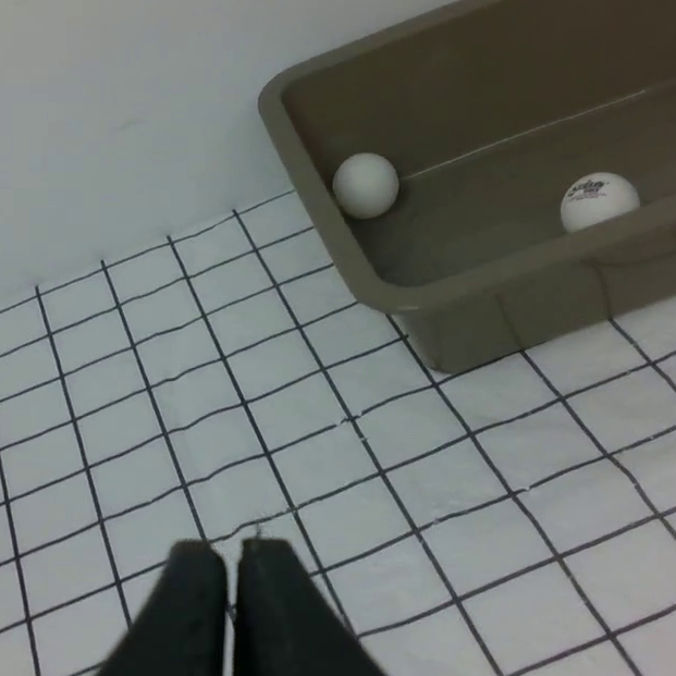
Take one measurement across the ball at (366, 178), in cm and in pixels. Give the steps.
Real size ≈ 3.9 cm
Opposite edges: (366, 154), (366, 219)
Apparent size = 219 - 154 = 65 px
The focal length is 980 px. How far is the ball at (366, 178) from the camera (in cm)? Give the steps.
Distance = focal length · real size / apparent size = 980 · 3.9 / 65 = 58.8 cm
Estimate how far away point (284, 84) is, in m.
0.58
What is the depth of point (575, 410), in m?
0.48
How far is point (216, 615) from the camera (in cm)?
9.6
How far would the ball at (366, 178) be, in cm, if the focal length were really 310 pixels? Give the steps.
Distance = focal length · real size / apparent size = 310 · 3.9 / 65 = 18.6 cm
